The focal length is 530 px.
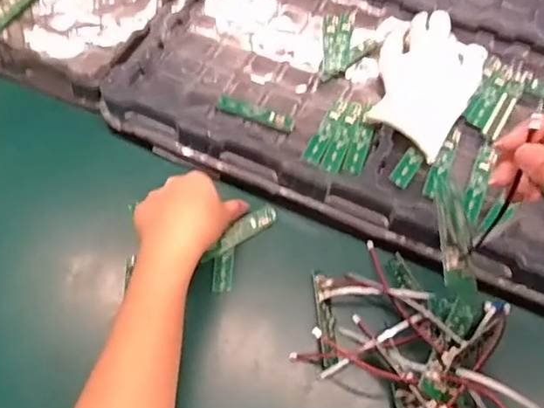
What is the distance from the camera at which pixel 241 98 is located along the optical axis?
1.806 feet

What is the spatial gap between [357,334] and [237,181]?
0.18 meters

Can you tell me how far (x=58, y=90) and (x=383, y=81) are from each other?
0.35m

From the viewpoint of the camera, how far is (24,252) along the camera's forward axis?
555 millimetres

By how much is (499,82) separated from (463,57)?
4.8 centimetres

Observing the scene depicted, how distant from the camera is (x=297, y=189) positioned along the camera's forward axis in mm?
498

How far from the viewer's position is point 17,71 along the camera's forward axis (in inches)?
22.99

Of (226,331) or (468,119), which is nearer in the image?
(226,331)

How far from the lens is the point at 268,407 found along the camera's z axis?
0.46 metres

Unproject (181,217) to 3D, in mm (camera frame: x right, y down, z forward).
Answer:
(-71, 8, 415)

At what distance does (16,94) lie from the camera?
1.959 ft

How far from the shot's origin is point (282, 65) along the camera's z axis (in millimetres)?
568

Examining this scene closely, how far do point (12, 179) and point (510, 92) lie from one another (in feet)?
1.75

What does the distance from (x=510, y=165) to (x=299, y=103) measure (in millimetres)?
292

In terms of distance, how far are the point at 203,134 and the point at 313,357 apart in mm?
226

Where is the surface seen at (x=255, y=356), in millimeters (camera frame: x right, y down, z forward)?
(-14, 130, 471)

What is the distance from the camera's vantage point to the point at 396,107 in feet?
1.75

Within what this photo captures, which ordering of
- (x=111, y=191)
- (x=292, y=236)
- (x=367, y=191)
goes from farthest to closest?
(x=111, y=191) > (x=292, y=236) > (x=367, y=191)

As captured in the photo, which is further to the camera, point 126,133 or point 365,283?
point 126,133

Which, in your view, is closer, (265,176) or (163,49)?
(265,176)

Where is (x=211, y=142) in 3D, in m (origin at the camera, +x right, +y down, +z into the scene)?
(-0.058, -0.061, 0.511)

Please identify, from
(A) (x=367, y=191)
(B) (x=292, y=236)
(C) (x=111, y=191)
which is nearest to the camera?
(A) (x=367, y=191)

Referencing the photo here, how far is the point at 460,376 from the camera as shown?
41.9 centimetres
